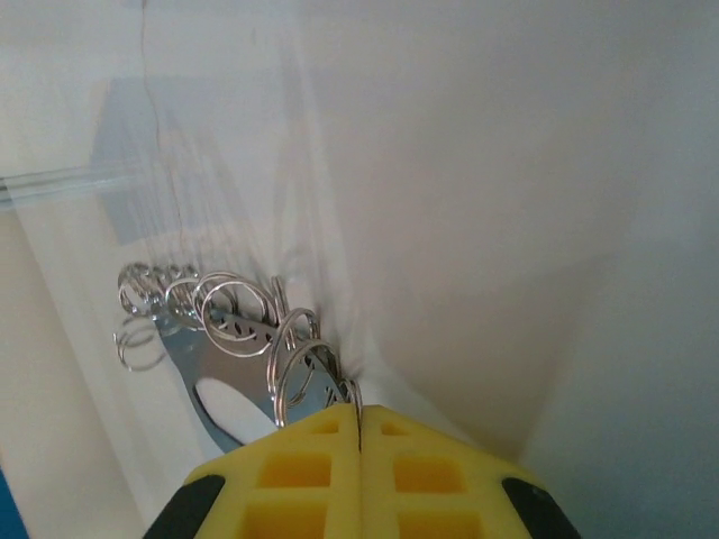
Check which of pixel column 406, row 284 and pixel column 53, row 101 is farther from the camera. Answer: Pixel column 53, row 101
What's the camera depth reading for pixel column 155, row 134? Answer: Approximately 15.1 cm
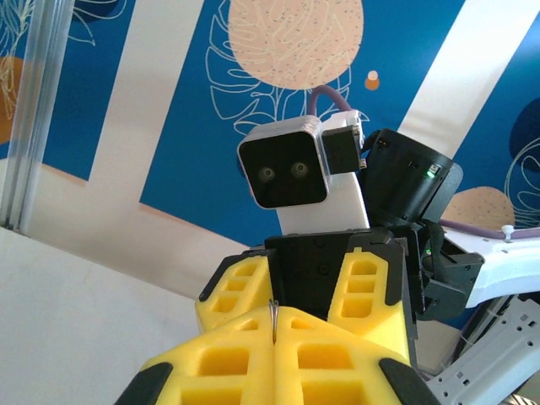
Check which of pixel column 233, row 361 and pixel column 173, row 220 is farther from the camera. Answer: Pixel column 173, row 220
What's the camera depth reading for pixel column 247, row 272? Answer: Approximately 16.7 cm
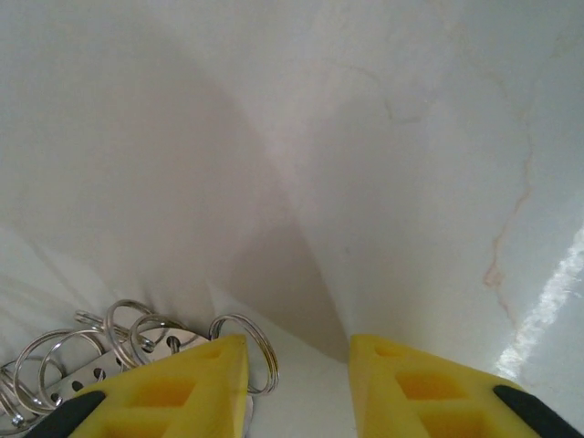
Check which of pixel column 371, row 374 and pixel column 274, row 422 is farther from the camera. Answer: Pixel column 274, row 422
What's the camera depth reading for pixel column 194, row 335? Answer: Approximately 10.1 cm
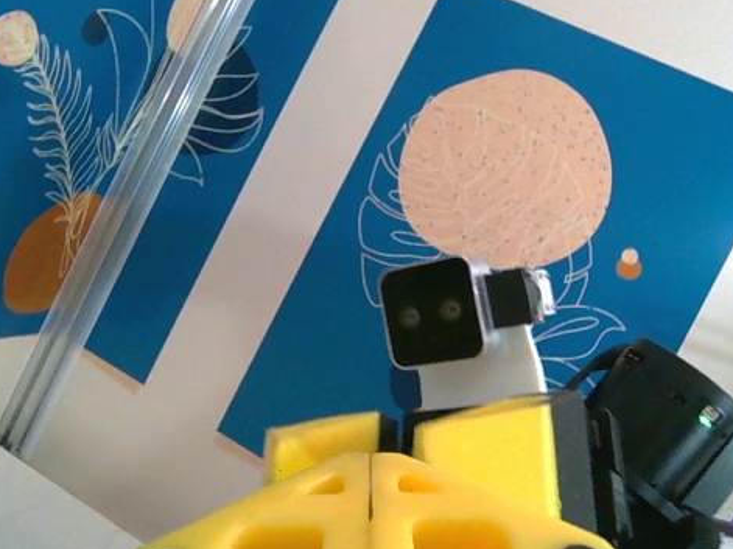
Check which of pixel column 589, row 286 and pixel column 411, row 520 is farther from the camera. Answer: Pixel column 589, row 286
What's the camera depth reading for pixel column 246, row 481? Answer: Approximately 74.0 cm
